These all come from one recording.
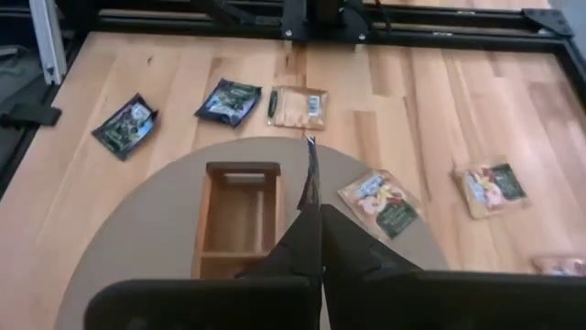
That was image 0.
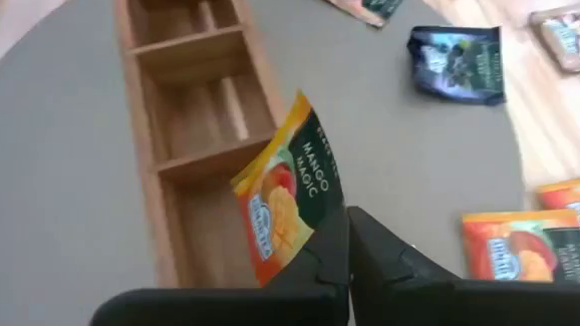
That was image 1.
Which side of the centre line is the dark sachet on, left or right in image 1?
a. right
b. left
a
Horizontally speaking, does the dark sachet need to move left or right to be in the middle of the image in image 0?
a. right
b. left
a
